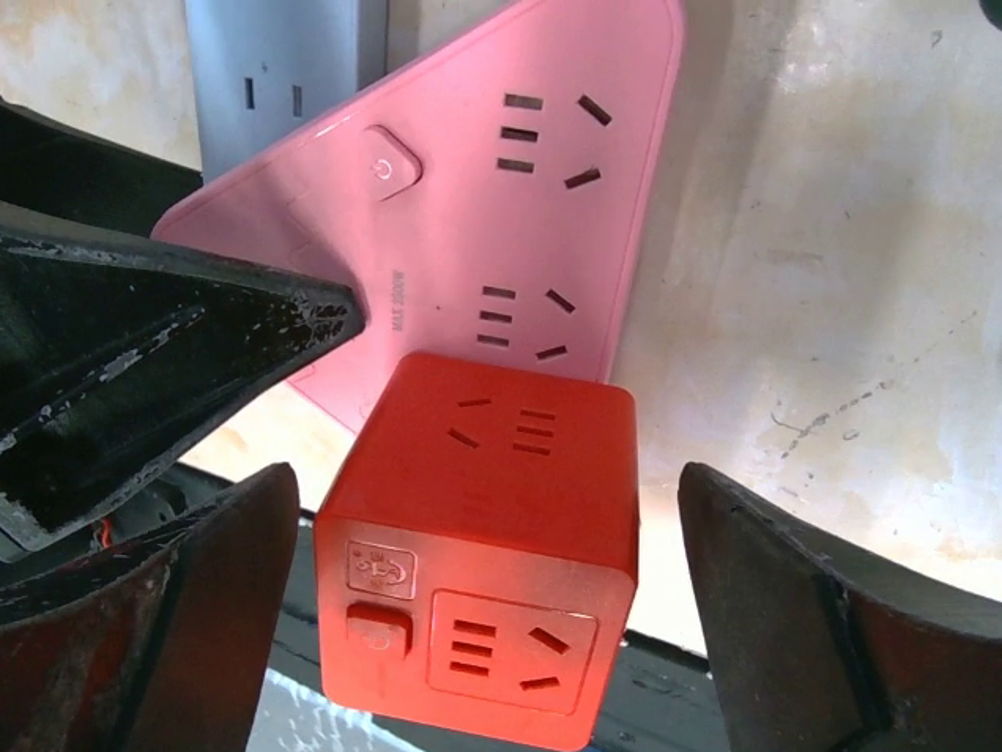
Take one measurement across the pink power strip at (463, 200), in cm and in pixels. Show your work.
Physical size ≈ 7.5 cm
Opposite edges: (391, 77), (566, 376)
Size in the image = √((566 - 391)² + (376 - 77)²) = 346 px
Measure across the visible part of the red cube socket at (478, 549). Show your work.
Physical size ≈ 5.6 cm
Opposite edges: (317, 520), (635, 577)
Size in the image = √((635 - 317)² + (577 - 520)²) = 323 px
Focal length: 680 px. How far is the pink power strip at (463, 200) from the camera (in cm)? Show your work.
Depth = focal length × physical size / size in the image = 680 × 7.5 / 346 = 14.7 cm
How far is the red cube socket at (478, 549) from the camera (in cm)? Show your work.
Depth = focal length × physical size / size in the image = 680 × 5.6 / 323 = 11.8 cm
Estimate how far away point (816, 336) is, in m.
0.164
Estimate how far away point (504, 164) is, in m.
0.141
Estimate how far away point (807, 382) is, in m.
0.170
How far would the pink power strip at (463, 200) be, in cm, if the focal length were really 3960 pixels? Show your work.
Depth = focal length × physical size / size in the image = 3960 × 7.5 / 346 = 85.8 cm
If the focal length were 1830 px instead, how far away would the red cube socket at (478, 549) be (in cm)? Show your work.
Depth = focal length × physical size / size in the image = 1830 × 5.6 / 323 = 31.7 cm
